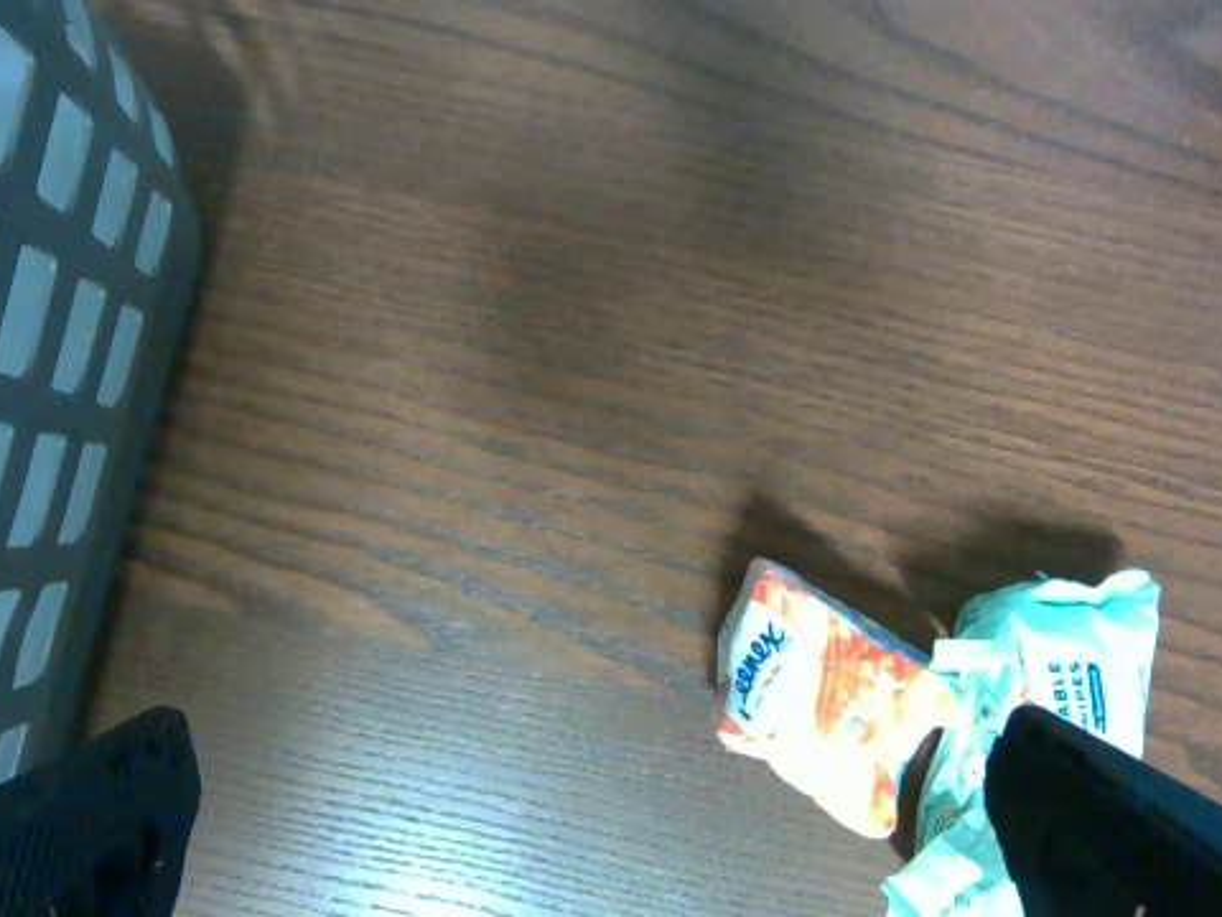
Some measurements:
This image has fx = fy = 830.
**What does the snack located at column 841, row 701 measure across, in metres? Tell me briefly.**
That'd be about 0.057 meters.

**I want to know how far the snack located at column 841, row 701 is from the camera. (Unit: metres) Tell me briefly.**
About 0.216 meters from the camera.

